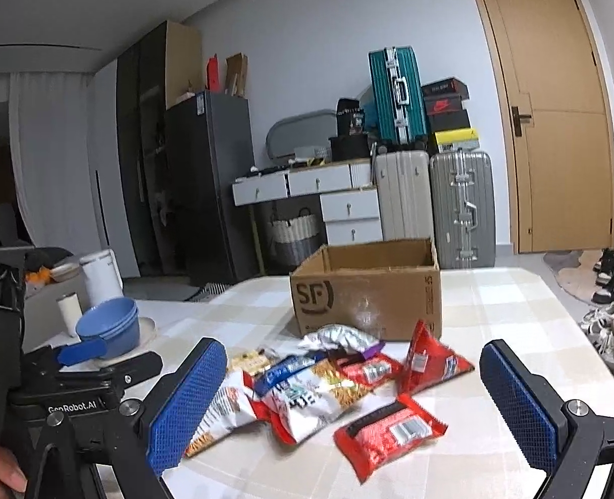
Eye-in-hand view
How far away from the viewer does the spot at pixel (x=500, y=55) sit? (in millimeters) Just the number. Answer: 1691
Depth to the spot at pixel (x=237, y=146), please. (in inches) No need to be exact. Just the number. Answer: 98
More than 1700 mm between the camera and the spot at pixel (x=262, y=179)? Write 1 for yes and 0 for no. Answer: 1
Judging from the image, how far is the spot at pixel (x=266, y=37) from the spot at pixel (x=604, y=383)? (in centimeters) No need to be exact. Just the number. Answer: 309
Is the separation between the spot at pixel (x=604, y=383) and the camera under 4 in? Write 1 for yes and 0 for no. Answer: 0
